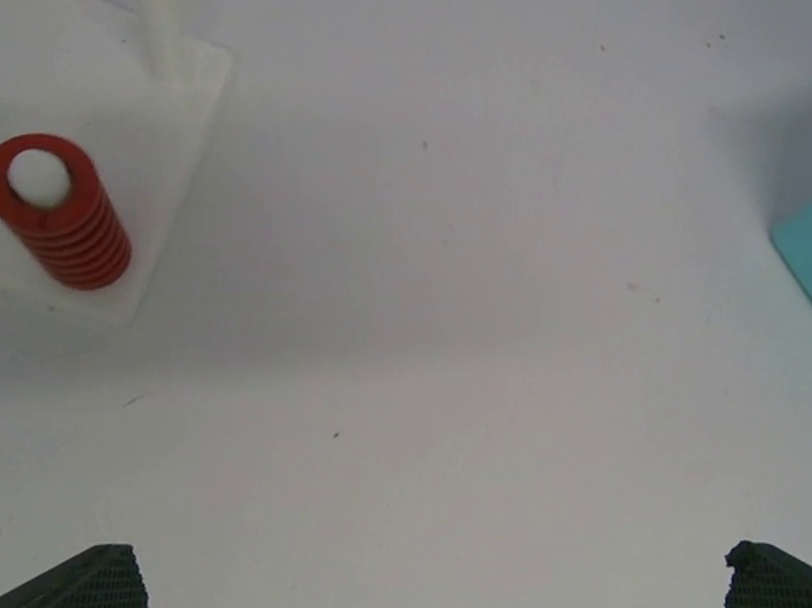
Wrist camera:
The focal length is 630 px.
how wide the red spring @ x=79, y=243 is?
Probably around 0.028 meters.
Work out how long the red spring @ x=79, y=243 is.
About 0.055 meters, I think.
